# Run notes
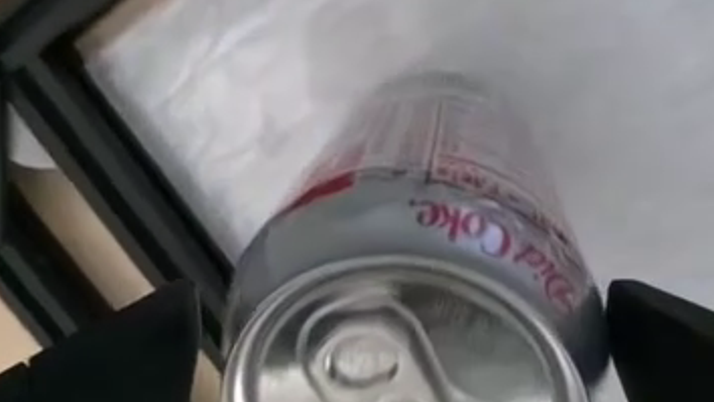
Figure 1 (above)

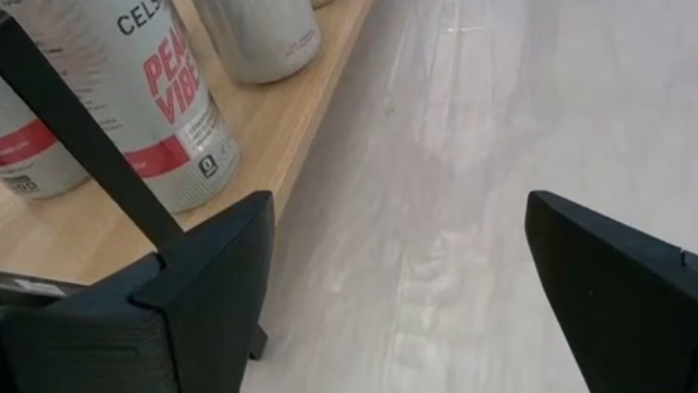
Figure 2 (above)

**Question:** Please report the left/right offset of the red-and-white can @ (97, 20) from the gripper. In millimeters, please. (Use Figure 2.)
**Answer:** 103mm to the left

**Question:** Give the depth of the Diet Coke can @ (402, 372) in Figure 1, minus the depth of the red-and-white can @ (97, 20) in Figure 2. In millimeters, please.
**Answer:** -82mm

